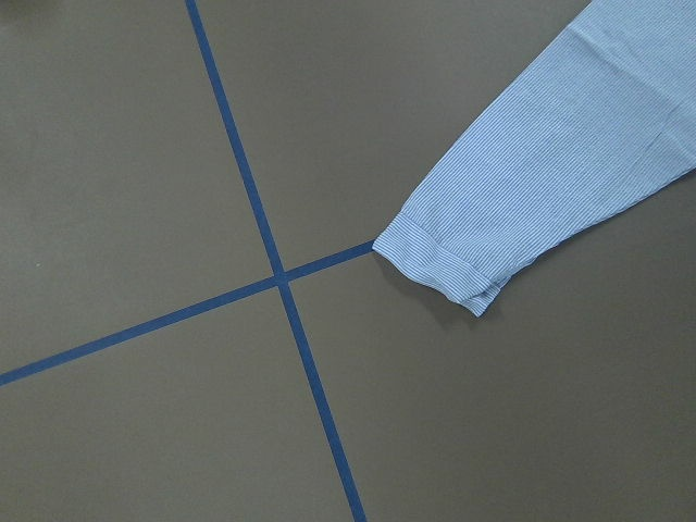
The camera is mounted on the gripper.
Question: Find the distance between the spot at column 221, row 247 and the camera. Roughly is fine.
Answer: 472 mm

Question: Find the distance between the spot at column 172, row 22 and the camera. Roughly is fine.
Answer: 514 mm

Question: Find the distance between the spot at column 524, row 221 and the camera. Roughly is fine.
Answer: 458 mm

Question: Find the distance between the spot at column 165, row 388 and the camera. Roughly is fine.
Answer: 455 mm

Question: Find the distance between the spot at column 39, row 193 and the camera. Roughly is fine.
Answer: 493 mm

